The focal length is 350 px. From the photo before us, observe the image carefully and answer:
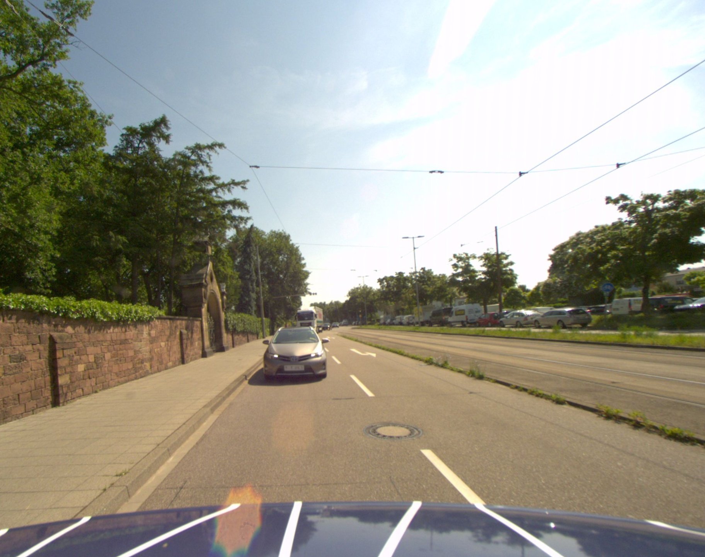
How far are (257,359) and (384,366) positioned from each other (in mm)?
5765

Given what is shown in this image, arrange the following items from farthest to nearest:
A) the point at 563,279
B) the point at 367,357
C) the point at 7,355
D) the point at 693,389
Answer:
the point at 563,279
the point at 367,357
the point at 693,389
the point at 7,355

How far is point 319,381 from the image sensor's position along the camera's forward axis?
31.8 ft

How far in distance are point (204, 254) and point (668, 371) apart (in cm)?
1827

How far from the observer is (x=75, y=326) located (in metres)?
6.76

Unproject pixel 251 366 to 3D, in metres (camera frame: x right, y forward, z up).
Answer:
(-3.94, 12.72, -3.33)

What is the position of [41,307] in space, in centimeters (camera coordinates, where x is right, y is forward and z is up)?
(-602, 593, -51)

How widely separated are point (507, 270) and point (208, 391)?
41.1 meters

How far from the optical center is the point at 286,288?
6074cm

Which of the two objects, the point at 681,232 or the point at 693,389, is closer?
the point at 693,389

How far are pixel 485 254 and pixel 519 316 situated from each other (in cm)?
1274

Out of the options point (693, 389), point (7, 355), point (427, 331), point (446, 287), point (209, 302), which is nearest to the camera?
point (7, 355)

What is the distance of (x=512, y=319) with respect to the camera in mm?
35033

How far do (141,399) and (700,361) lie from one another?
14.2m

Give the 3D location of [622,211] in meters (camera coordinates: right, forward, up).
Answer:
(18.77, 29.51, 4.47)

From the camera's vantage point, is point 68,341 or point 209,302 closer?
point 68,341

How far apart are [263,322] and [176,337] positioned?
25.9 meters

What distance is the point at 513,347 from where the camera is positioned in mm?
16898

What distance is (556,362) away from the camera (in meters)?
11.7

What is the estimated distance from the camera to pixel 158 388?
837 cm

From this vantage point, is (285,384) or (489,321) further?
(489,321)

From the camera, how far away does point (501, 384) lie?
28.2 ft

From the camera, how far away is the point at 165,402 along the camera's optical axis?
667 cm
